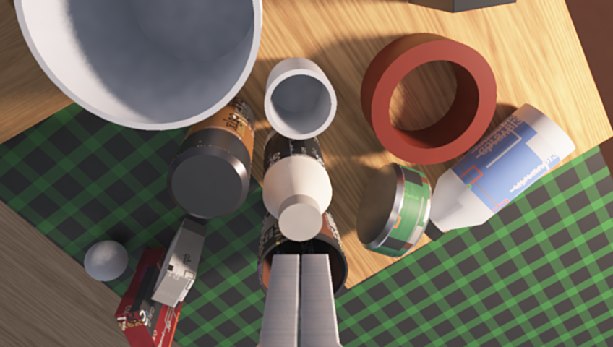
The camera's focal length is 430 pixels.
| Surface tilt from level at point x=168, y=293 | 0° |
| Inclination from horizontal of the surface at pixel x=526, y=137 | 46° |
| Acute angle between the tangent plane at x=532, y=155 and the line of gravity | 72° |
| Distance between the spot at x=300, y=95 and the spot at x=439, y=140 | 13 cm |
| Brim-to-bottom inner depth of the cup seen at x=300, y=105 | 6 cm |
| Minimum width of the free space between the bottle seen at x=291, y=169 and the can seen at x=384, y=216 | 6 cm |
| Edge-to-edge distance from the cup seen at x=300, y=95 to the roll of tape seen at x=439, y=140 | 3 cm |
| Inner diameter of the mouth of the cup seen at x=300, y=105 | 5 cm |
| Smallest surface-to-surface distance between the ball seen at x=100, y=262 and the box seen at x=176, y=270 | 4 cm |
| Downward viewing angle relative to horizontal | 64° |
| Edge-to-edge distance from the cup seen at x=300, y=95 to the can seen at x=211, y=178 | 2 cm |
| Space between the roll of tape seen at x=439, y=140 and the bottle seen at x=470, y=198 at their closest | 2 cm |
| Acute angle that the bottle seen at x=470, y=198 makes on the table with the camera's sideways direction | 46° |
